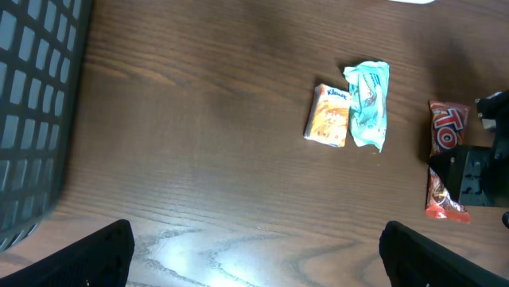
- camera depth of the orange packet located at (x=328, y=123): 33.3 cm
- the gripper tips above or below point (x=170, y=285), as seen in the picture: above
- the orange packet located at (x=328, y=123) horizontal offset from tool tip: 9.2 cm to the right
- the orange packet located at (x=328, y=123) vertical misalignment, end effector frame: 5.1 cm down
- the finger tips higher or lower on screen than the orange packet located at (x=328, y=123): lower
